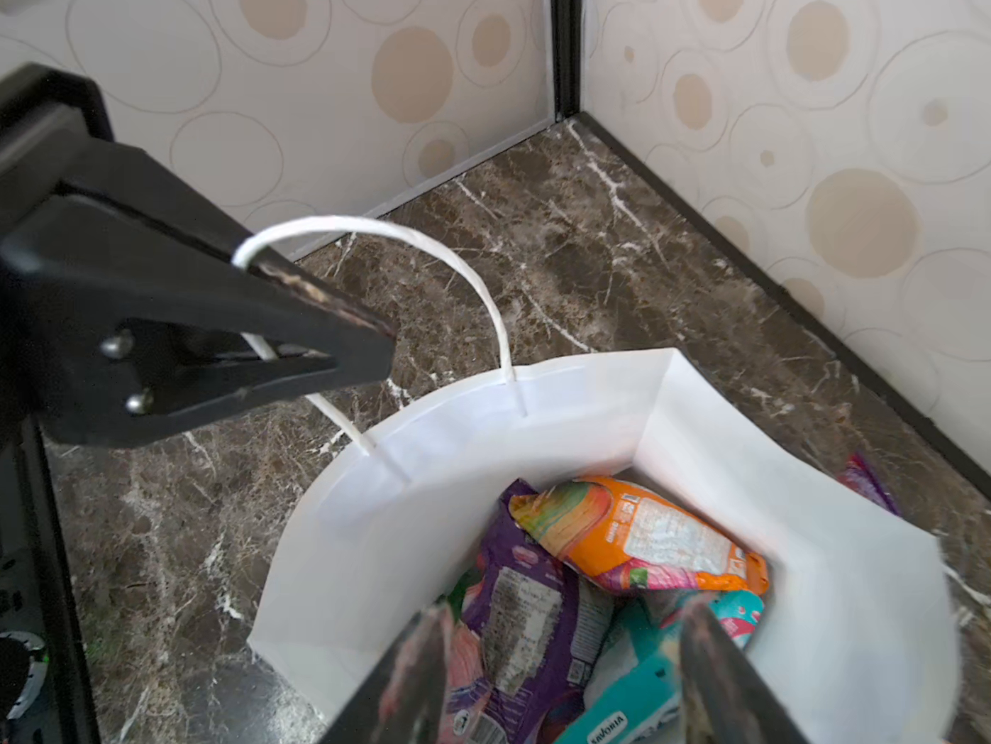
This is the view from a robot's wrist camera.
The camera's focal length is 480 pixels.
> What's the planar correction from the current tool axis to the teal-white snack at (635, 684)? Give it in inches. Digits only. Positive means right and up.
[1.6, -6.9]
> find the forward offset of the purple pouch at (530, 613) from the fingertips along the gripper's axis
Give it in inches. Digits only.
5.5
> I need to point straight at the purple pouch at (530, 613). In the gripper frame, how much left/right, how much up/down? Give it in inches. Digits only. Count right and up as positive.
[-0.8, -7.0]
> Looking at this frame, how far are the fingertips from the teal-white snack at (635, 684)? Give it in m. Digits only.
0.203
